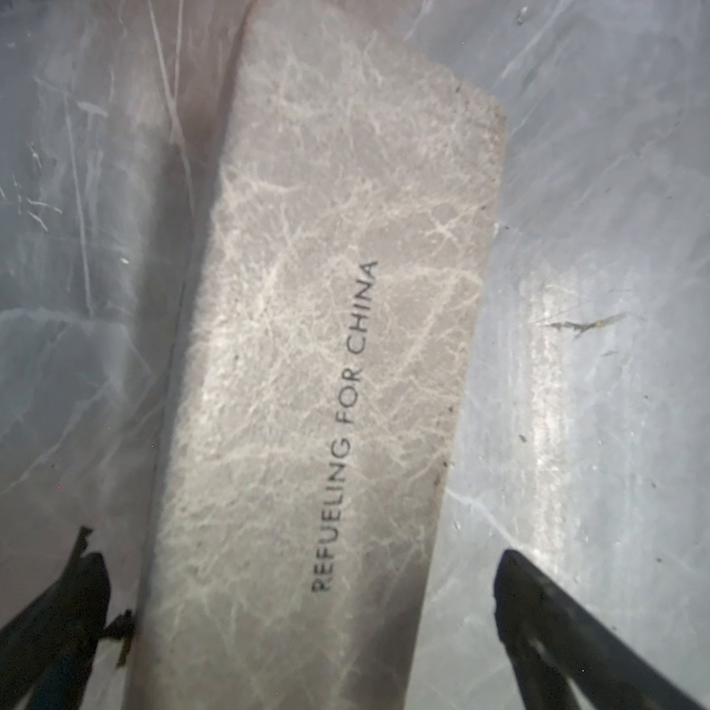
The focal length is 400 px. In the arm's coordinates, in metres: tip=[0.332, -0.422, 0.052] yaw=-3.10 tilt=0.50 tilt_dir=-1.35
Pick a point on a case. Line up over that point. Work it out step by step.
Case: at (333, 368)
Spot straight below the gripper: (306, 573)
Error right in the image ≈ 0.008 m
Error up in the image ≈ 0.047 m
Image right, in the arm's axes = (cos(yaw), sin(yaw)) = (cos(-3.10), sin(-3.10)) = (-0.999, -0.042)
Image up, in the arm's axes = (-sin(yaw), cos(yaw)) = (0.042, -0.999)
Move = error right × image right + error up × image up = 0.008 × (-0.999, -0.042) + 0.047 × (0.042, -0.999) = (-0.006, -0.047) m
Goal = tip + move = (0.332, -0.422) + (-0.006, -0.047) = (0.326, -0.469) m
Length of the move = √((-0.006)² + (-0.047)²) = 0.047 m
Lined up already (within 0.02 m)? 0.047 ≥ 0.02, so no
